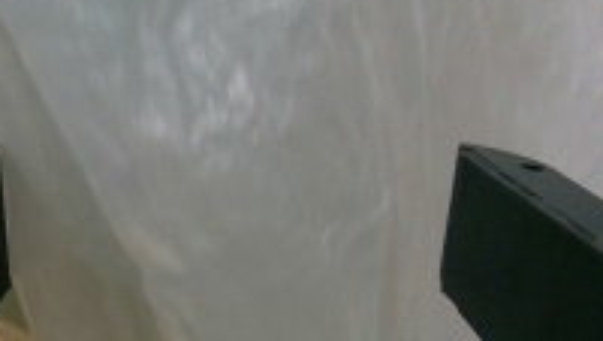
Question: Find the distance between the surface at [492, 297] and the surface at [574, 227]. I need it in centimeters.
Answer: They're about 1.9 centimeters apart.

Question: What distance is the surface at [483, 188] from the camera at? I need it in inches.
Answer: Roughly 4.0 inches.

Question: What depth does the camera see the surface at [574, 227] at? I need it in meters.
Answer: 0.086 meters or so.

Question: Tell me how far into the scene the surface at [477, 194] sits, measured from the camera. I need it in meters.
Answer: 0.104 meters, roughly.

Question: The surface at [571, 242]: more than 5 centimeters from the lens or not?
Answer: yes

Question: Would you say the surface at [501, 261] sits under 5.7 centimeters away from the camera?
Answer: no

